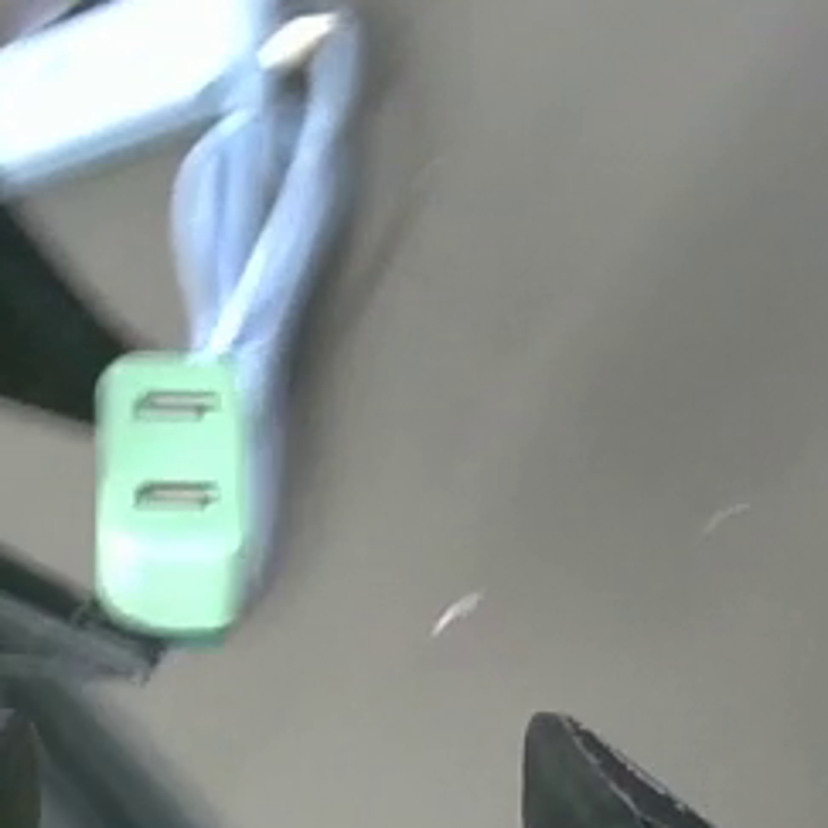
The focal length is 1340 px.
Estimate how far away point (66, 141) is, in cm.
48.9
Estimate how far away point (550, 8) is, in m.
0.41
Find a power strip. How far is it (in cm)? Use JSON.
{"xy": [151, 66], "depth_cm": 46.4}
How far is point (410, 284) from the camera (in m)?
0.43
